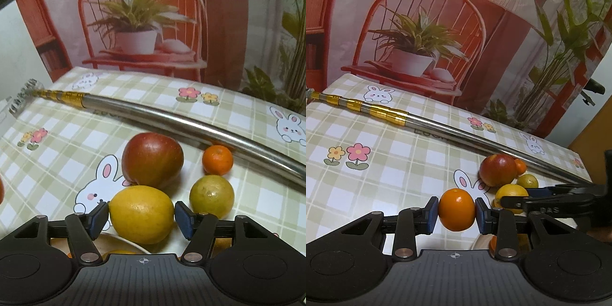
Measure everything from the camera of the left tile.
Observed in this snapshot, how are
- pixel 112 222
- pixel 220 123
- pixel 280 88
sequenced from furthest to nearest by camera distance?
1. pixel 280 88
2. pixel 220 123
3. pixel 112 222

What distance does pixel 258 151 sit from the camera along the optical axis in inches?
7.38

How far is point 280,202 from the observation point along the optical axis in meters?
0.169

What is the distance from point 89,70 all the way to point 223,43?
0.391 meters

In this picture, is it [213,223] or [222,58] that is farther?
[222,58]

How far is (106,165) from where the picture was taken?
0.765 feet

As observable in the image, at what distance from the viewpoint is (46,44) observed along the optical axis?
0.552m

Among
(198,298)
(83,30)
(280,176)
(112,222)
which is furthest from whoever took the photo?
(83,30)

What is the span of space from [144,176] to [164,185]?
0.96 inches

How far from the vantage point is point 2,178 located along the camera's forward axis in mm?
245

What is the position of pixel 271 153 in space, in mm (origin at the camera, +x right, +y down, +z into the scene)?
(146, -2, 181)

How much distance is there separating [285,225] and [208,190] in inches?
4.65

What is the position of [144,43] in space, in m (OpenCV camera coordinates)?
(-0.021, -0.348, 0.478)

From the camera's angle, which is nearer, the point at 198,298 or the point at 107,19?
the point at 198,298

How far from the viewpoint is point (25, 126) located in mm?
328

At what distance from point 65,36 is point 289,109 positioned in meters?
0.828

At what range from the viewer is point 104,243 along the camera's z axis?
14.6 centimetres

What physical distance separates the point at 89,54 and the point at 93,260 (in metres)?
0.702

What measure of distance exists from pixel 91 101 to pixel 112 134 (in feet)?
0.280

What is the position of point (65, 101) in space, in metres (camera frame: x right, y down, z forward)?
(-0.185, -0.115, 0.334)

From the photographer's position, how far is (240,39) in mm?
357

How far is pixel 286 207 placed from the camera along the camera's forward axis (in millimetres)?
164

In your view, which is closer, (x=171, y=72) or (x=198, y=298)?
(x=198, y=298)
